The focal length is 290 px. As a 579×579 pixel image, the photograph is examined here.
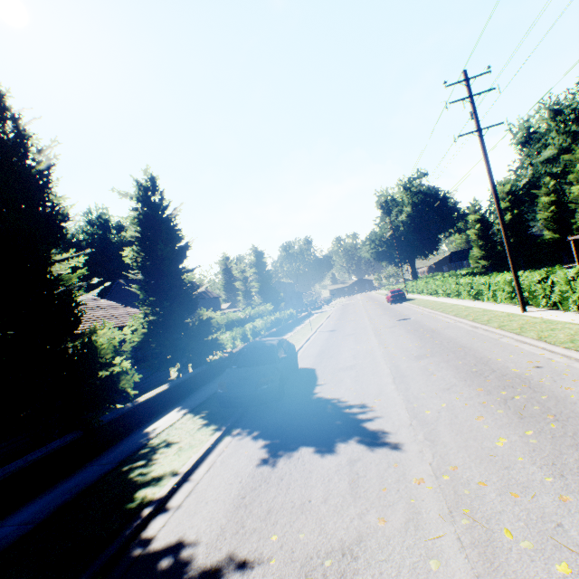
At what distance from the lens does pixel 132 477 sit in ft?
19.2

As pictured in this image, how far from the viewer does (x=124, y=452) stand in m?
7.19

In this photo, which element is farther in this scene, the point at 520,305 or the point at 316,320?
the point at 316,320

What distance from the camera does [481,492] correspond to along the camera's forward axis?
3691mm

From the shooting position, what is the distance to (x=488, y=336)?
11.2 meters

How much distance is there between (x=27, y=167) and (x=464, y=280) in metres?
26.2

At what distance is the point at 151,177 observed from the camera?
14.6 metres

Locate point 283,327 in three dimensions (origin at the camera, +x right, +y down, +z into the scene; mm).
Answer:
(-565, 3696, 27828)

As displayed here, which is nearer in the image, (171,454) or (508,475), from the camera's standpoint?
(508,475)

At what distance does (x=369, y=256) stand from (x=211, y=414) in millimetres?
63686

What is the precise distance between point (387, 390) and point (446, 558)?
498 cm

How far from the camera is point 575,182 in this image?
4206 cm

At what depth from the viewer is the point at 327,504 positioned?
407 cm

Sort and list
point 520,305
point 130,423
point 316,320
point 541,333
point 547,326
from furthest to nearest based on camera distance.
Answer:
point 316,320, point 520,305, point 547,326, point 541,333, point 130,423

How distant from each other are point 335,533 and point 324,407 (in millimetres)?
4038

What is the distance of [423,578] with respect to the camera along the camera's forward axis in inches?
110

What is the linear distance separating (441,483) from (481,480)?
51 centimetres

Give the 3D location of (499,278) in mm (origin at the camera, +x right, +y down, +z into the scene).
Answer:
(12283, -660, 16906)

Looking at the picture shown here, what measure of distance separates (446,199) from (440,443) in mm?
70049

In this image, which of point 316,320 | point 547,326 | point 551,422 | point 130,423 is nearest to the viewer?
point 551,422

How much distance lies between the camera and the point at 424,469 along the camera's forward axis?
434 centimetres

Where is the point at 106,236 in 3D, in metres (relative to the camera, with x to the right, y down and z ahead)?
(-35.87, -10.36, 56.69)

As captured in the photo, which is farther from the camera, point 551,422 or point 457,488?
point 551,422
